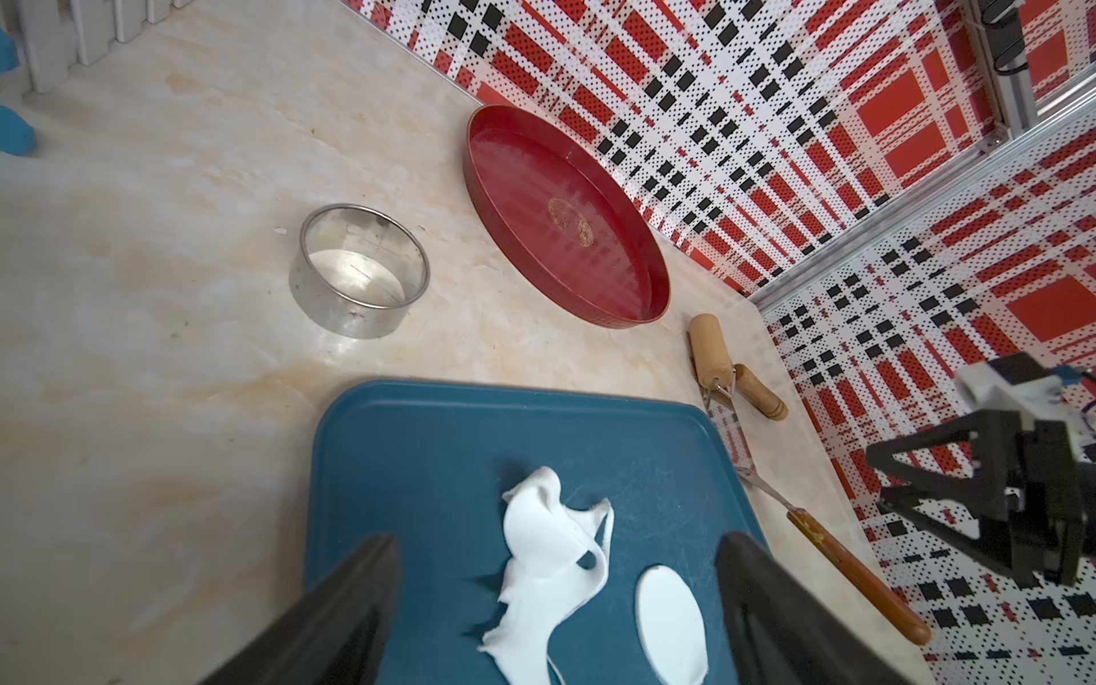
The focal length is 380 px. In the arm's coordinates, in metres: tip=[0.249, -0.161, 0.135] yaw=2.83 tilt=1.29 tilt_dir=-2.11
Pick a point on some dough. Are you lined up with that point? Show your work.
Dough: pixel (552, 562)
Going straight down, the gripper lands at: (380, 624)
Gap right in the picture ≈ 0.083 m
Gap up in the picture ≈ 0.032 m
Picture right, in the arm's axes = (cos(yaw), sin(yaw)) = (cos(2.83), sin(2.83)) = (-0.952, 0.307)
Picture up, in the arm's axes = (-sin(yaw), cos(yaw)) = (-0.307, -0.952)
Move = gap right × picture right + gap up × picture up = 0.083 × (-0.952, 0.307) + 0.032 × (-0.307, -0.952) = (-0.089, -0.005) m
Target = tip + move = (0.249, -0.161) + (-0.089, -0.005) = (0.160, -0.166) m
Distance to move = √((-0.089)² + (-0.005)²) = 0.089 m
Lined up (within 0.02 m)? 0.089 ≥ 0.02, so no
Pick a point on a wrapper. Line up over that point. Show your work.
Wrapper: pixel (673, 622)
Going straight down, the gripper lands at: (380, 624)
Gap right in the picture ≈ 0.188 m
Gap up in the picture ≈ 0.014 m
Picture right, in the arm's axes = (cos(yaw), sin(yaw)) = (cos(2.83), sin(2.83)) = (-0.952, 0.307)
Picture up, in the arm's axes = (-sin(yaw), cos(yaw)) = (-0.307, -0.952)
Move = gap right × picture right + gap up × picture up = 0.188 × (-0.952, 0.307) + 0.014 × (-0.307, -0.952) = (-0.183, 0.044) m
Target = tip + move = (0.249, -0.161) + (-0.183, 0.044) = (0.066, -0.117) m
Distance to move = √((-0.183)² + 0.044²) = 0.188 m
Lined up already (within 0.02 m)? 0.188 ≥ 0.02, so no
